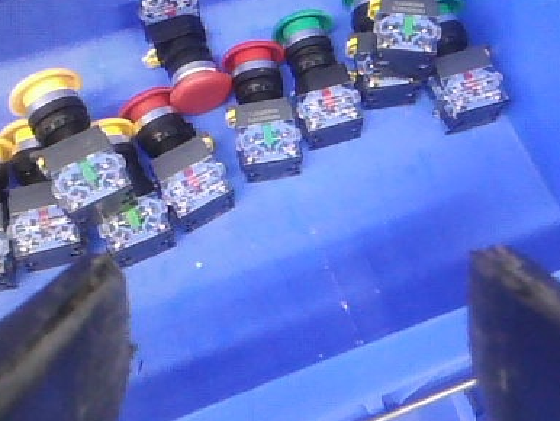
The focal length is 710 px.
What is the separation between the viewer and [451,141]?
1.379ft

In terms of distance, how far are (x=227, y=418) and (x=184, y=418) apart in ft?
0.040

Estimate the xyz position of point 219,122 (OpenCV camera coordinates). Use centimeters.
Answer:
(-3.6, -5.2, 42.3)

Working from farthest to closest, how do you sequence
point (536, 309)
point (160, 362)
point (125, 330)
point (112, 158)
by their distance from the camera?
point (160, 362), point (112, 158), point (125, 330), point (536, 309)

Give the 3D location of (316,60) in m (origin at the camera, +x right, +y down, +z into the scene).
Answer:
(0.021, -0.087, 0.409)

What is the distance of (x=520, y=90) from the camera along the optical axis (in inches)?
15.65

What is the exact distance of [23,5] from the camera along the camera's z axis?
44.9cm

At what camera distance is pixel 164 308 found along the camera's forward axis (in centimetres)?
38.8

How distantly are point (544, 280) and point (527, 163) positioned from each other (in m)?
0.335

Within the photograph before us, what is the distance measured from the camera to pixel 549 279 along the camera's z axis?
0.100 m

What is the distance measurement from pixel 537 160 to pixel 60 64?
0.954ft

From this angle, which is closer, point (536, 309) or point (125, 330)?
point (536, 309)

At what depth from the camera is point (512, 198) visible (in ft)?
1.338

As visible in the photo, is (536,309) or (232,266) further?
(232,266)

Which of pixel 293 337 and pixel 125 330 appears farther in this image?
pixel 293 337

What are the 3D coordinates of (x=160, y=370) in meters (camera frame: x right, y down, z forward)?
(-0.061, 0.081, 0.379)

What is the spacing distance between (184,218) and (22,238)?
0.082 meters

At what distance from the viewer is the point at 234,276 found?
0.394m

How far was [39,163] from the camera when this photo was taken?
1.182 ft

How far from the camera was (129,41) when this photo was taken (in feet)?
1.455

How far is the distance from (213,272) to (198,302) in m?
0.018

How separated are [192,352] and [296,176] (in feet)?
0.367

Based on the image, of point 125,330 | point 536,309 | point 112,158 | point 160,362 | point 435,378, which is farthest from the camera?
point 160,362
